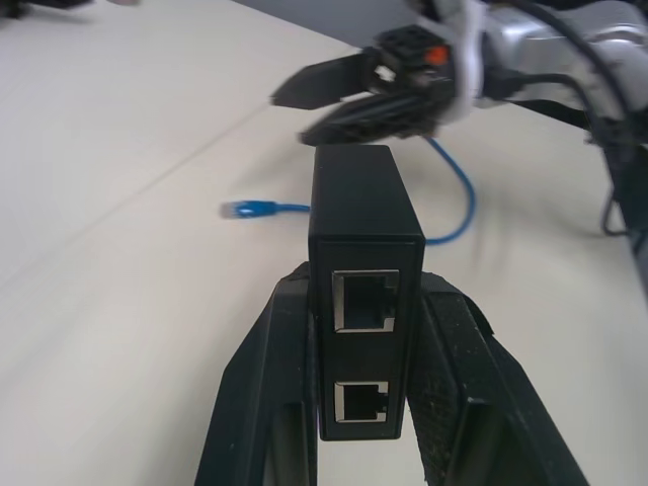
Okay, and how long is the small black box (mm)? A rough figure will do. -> about 72 millimetres
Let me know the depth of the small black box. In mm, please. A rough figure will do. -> about 72 millimetres
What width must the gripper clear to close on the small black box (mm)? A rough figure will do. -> about 20 millimetres
